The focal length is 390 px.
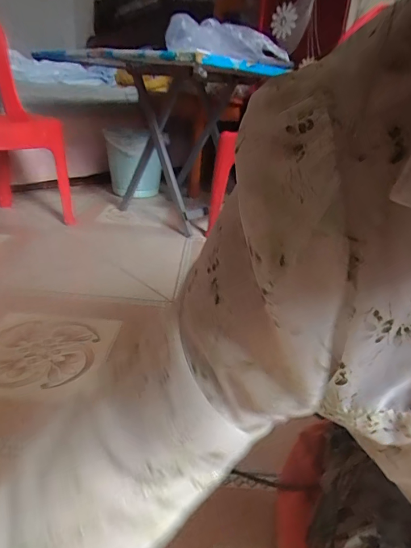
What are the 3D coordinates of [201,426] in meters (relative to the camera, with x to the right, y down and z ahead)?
(-0.002, 0.083, 0.212)

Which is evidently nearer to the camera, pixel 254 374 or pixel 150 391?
pixel 254 374

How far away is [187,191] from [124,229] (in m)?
0.467

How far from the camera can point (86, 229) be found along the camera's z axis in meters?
1.303

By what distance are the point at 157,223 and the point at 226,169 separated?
0.342 metres

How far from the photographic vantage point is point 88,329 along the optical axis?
30.10 inches

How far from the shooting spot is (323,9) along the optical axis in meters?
1.355

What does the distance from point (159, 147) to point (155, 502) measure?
49.08 inches

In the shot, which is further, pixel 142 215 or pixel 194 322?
pixel 142 215

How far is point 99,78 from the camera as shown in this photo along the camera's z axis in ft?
7.320

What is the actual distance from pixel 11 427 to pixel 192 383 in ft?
1.449

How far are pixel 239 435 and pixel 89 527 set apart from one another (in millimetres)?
119

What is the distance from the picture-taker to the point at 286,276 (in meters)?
0.145

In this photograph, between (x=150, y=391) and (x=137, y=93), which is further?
(x=137, y=93)

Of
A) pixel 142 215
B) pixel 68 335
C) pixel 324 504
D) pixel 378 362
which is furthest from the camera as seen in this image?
pixel 142 215

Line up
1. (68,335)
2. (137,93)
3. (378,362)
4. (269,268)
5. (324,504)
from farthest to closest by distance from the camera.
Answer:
(137,93)
(68,335)
(324,504)
(378,362)
(269,268)

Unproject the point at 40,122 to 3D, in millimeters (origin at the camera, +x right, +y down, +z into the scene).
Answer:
(-472, -431, 1115)

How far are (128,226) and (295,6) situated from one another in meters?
1.025

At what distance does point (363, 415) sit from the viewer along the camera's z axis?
7.20 inches

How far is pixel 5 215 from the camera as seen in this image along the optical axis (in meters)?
1.331

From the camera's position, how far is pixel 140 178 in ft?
4.721

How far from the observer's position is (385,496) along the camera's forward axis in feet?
0.959

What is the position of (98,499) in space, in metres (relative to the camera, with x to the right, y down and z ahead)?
(-0.068, 0.143, 0.248)
